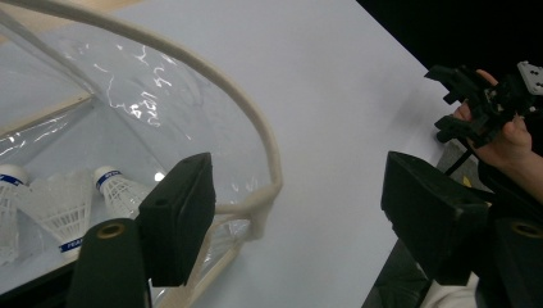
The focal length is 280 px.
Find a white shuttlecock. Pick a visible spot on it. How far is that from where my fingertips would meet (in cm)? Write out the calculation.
Where the fingertips would meet: at (295, 172), depth ~ 11.4 cm
White shuttlecock: at (14, 176), depth ~ 24.2 cm
Forward = object depth - fingertip depth = 24.2 - 11.4 = 12.8 cm
Right of the fingertips ~ -23.5 cm
Down from the fingertips ~ 1.2 cm
Distance = sqrt(forward**2 + right**2 + down**2) = sqrt(12.8**2 + (-23.5)**2 + 1.2**2) = 26.8 cm
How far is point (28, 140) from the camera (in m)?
0.273
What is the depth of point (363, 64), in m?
0.522
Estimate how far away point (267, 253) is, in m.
0.322
